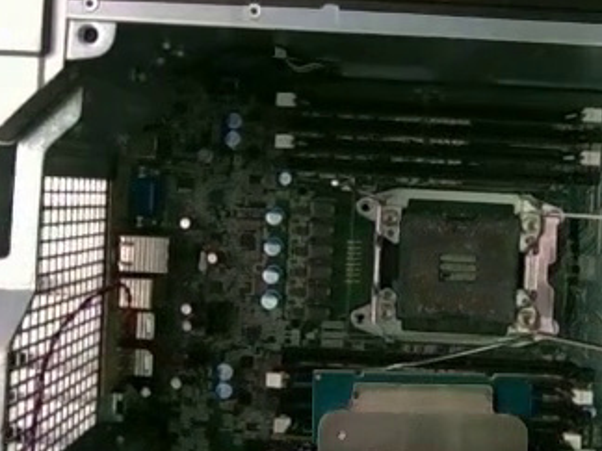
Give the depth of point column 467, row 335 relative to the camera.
36.3 centimeters
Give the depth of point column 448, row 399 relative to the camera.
15.3 centimeters
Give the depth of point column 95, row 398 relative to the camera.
34.6 centimeters
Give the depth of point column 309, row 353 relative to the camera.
37.0 centimeters
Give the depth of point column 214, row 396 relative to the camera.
37.9 centimeters
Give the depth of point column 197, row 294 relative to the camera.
37.6 centimeters
